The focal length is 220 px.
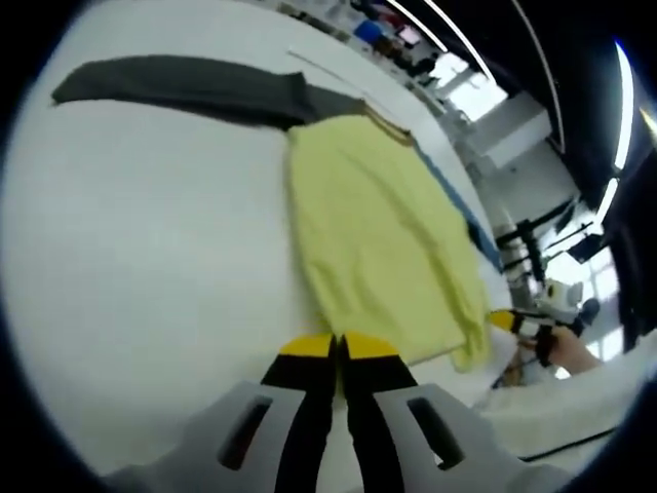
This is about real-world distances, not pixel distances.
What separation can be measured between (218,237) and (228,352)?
6.2 cm

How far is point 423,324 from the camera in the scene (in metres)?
0.171

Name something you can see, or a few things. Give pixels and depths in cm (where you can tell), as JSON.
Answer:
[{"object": "white table", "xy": [133, 267]}, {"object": "garment", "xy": [380, 236], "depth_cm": 18.8}]

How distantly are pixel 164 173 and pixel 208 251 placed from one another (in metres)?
0.060

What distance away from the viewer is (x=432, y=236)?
0.242 meters

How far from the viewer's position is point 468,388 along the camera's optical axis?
0.194m

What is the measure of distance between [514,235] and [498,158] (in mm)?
3713

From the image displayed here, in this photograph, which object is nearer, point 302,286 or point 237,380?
point 237,380

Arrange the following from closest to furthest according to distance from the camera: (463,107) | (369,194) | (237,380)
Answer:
1. (237,380)
2. (369,194)
3. (463,107)

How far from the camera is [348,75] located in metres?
0.391

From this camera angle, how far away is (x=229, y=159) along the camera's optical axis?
0.132m

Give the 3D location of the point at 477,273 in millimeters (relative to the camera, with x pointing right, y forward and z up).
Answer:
(254, 333, -59)

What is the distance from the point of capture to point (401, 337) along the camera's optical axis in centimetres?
14.3

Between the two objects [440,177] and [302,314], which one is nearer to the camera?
[302,314]

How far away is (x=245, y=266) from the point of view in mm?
112

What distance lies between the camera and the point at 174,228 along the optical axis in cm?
9.3

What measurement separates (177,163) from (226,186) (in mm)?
39

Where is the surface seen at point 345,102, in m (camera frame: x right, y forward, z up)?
(0.012, 0.287, 0.213)
